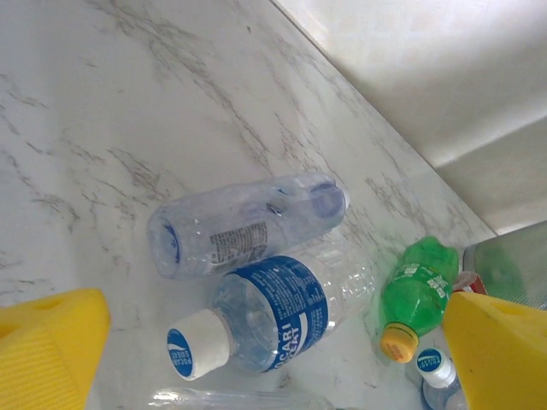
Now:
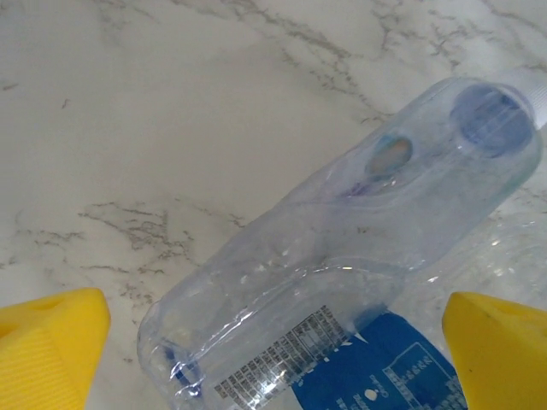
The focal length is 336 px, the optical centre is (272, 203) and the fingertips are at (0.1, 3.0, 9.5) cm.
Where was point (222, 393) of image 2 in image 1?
[212, 241]
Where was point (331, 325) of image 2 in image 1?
[264, 232]
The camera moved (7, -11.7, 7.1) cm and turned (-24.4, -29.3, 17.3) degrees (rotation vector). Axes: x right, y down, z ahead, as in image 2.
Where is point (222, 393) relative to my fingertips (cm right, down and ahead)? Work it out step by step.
Match in image 1: (212, 241)
Lens distortion: small
With the camera's turn undone = (212, 241) rotated by (24.4, 29.3, -17.3) degrees = (382, 81)
Parallax in y = 81 - 393 = -312 px
Pixels from centre = 81 - 203 = -122 px
Depth = (focal length * move down - pixels from centre * move ahead) / parallax = (336 * (-11.7) - (-122) * 7.1) / (-312) = (-3931.2 - (-866.2)) / (-312) = -3065 / (-312) = 9.8 cm
Right of the camera = (x - centre x) * depth / focal length = (222 - 272) * 9.8 / 336 = -1.5 cm
Down from the camera = (y - centre y) * depth / focal length = (393 - 203) * 9.8 / 336 = 5.5 cm
From the fingertips = (right, down, depth) - fingertips = (-1.5, 5.5, 9.8) - (0.1, 3.0, 9.5) = (-1.6, 2.5, 0.3) cm
Between the fingers? no
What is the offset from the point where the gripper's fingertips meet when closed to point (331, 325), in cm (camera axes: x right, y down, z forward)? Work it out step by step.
Match in image 1: (264, 232)
Lens distortion: small
With the camera's turn undone = (264, 232) rotated by (24.4, 29.3, -17.3) degrees = (442, 47)
Parallax in y = 47 - 325 = -278 px
Pixels from centre = 47 - 203 = -156 px
Depth = (focal length * move down - pixels from centre * move ahead) / parallax = (336 * (-11.7) - (-156) * 7.1) / (-278) = (-3931.2 - (-1107.6)) / (-278) = -2823.6 / (-278) = 10.2 cm
Right of the camera = (x - centre x) * depth / focal length = (331 - 272) * 10.2 / 336 = 1.8 cm
Down from the camera = (y - centre y) * depth / focal length = (325 - 203) * 10.2 / 336 = 3.7 cm
From the fingertips = (right, down, depth) - fingertips = (1.8, 3.7, 10.2) - (0.1, 3.0, 9.5) = (1.7, 0.7, 0.7) cm
Between the fingers? yes
